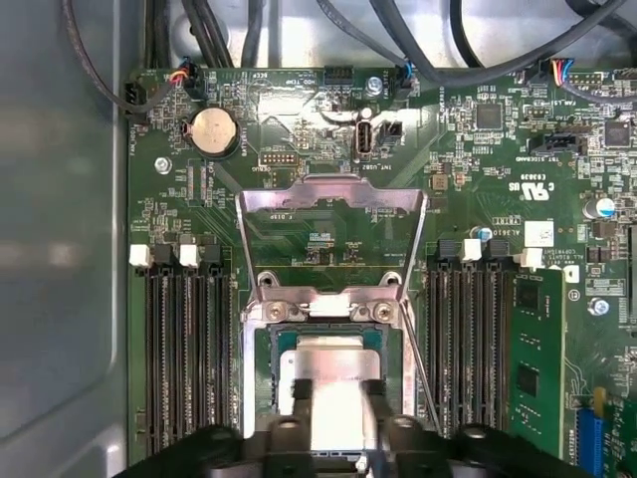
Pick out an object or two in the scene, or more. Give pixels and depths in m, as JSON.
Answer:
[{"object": "cpu cover", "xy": [334, 193], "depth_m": 0.127}]

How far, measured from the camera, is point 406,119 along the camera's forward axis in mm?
177

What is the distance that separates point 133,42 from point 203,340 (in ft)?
0.461

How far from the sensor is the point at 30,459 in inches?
4.75

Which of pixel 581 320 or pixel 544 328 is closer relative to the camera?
pixel 544 328

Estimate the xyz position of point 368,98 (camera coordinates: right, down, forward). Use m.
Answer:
(0.024, -0.065, 0.177)

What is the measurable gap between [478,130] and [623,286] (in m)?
0.096

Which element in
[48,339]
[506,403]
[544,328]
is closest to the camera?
[48,339]

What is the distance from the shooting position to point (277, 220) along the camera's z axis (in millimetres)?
176

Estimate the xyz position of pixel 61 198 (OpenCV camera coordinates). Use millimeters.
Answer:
(-88, -15, 135)

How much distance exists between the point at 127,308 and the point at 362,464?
0.408 feet

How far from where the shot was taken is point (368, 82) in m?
0.176

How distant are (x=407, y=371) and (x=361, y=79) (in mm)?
132

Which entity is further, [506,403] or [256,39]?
[256,39]

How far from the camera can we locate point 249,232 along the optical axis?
0.176 m

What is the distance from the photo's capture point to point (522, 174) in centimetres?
17.6

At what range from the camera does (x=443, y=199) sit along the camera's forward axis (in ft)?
0.575

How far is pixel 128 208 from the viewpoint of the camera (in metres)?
0.176
